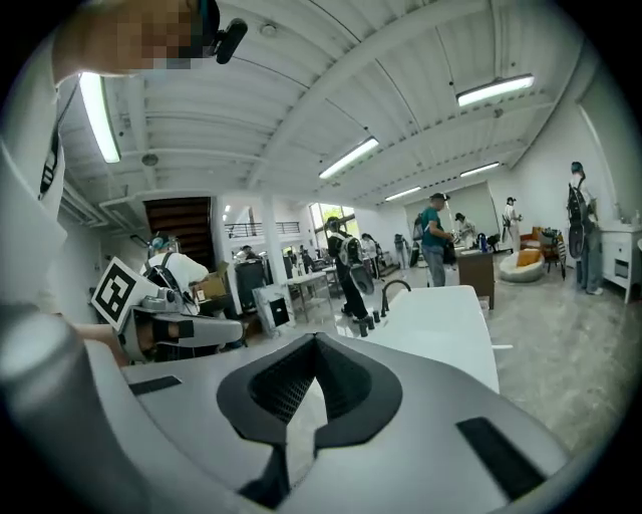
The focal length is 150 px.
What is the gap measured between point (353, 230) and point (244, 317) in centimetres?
380.6

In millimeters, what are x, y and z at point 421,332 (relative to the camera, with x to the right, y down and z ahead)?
(651, 469, 789)

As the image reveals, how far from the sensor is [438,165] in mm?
3101

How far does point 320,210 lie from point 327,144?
2039mm

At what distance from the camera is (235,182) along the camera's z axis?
2.526 m

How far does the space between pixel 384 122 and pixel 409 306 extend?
101.71 inches

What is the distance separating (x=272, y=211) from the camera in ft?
9.907

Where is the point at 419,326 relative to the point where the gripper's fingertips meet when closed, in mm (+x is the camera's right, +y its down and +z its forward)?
(686, 406, 747)

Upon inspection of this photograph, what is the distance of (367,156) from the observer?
2677 mm

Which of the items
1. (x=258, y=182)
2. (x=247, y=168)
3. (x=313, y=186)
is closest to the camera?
(x=247, y=168)

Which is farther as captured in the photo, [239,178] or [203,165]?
[239,178]

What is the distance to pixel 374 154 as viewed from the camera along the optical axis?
261.6cm

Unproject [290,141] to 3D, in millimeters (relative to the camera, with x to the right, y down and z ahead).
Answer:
(-422, -1781, 1954)

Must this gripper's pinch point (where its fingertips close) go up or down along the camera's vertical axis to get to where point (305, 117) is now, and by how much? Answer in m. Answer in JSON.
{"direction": "up", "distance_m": 1.688}

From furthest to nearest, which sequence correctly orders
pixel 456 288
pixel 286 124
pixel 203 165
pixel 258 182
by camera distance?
pixel 258 182 → pixel 203 165 → pixel 286 124 → pixel 456 288

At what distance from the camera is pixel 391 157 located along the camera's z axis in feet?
8.102

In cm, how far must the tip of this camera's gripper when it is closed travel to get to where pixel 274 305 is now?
245.0

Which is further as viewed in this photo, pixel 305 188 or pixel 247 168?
pixel 305 188

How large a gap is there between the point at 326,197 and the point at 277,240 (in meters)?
2.081

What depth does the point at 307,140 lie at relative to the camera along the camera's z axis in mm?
2010

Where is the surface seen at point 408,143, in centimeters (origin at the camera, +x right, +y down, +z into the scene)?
(166.9, -212.3, 215.4)

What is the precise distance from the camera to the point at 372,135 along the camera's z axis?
2045 millimetres

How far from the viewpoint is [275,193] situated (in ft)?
10.233

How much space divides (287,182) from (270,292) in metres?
2.428

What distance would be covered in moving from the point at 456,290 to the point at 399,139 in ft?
8.864

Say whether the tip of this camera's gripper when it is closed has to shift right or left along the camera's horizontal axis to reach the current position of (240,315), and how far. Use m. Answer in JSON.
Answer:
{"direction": "left", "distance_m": 1.479}

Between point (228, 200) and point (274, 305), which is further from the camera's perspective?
point (228, 200)
